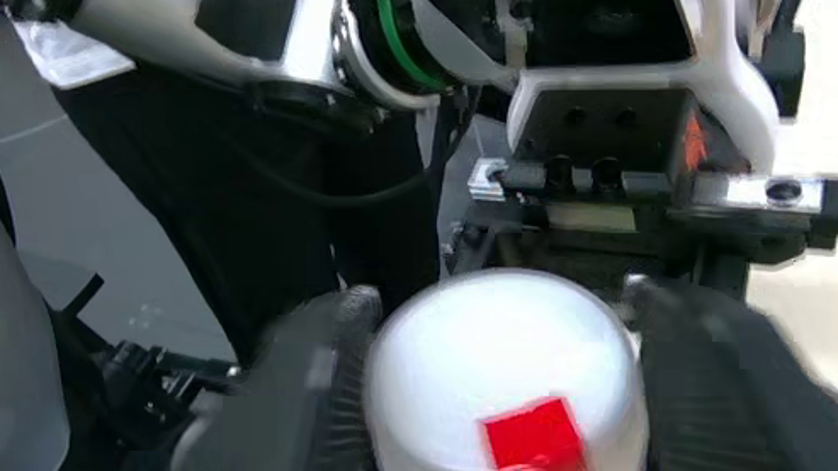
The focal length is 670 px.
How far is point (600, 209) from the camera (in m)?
0.134
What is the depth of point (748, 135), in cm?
14.2
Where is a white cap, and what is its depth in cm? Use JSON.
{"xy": [505, 397], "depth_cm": 8.6}
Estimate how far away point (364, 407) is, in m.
0.092
